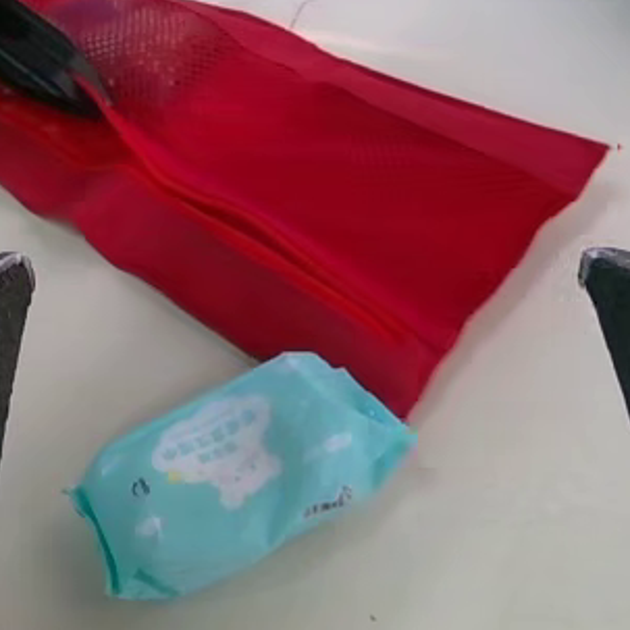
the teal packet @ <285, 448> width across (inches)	2.0
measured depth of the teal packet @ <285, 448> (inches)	9.6
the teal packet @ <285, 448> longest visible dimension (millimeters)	95
